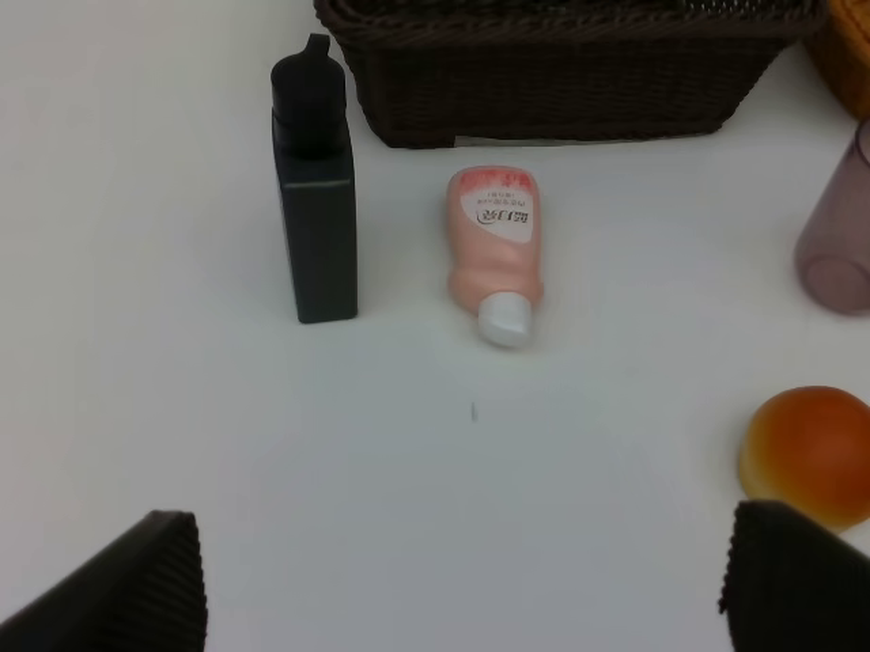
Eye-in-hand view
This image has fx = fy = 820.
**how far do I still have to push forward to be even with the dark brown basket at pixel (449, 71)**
15.5 in

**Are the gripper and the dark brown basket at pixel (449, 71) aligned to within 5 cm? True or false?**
true

